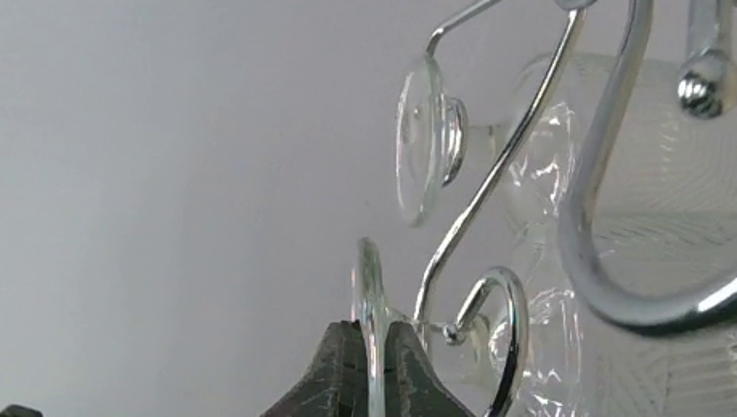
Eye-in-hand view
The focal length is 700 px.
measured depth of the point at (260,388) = 538mm
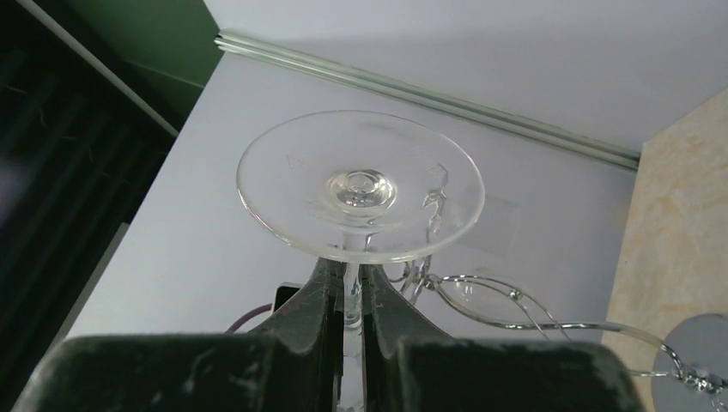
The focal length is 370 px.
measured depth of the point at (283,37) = 815mm
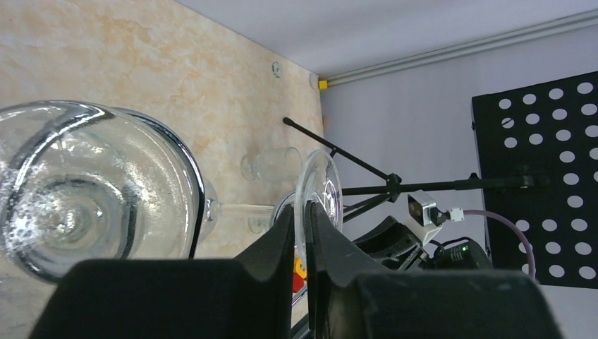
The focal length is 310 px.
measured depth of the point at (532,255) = 591mm
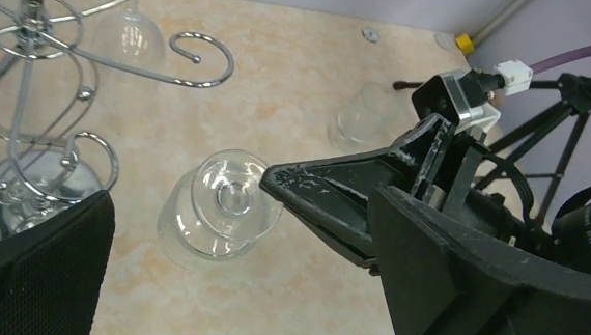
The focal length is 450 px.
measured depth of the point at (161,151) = 612mm
